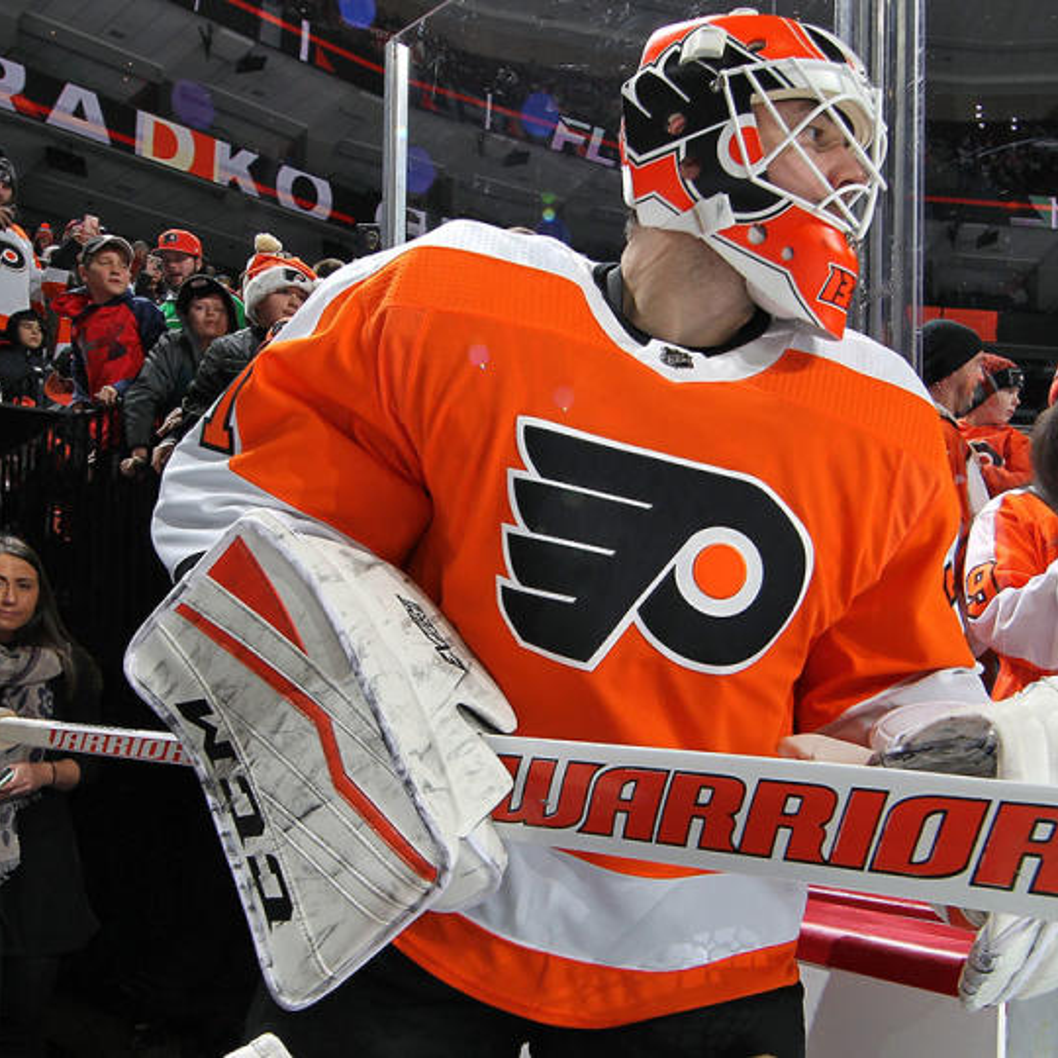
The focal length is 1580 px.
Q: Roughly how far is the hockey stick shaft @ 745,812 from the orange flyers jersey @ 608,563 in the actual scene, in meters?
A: My estimate is 0.366 m.
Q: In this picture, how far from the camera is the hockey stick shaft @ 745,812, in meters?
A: The camera is 1.270 m from the hockey stick shaft @ 745,812.
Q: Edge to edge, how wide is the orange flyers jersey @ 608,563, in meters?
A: Approximately 0.754 m.
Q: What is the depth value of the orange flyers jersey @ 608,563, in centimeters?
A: The orange flyers jersey @ 608,563 sits about 155.0 cm away.
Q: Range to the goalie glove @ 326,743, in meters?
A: Approximately 1.362 m.
